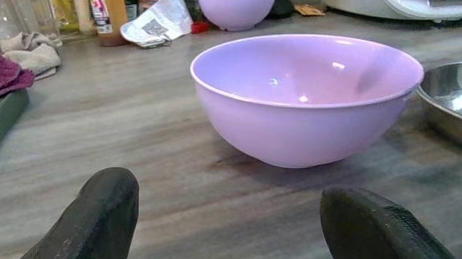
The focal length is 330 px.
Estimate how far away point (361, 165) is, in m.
0.220
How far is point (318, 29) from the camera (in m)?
0.538
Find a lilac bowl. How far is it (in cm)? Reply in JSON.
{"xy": [329, 98], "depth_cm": 25.5}
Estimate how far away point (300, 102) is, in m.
0.266
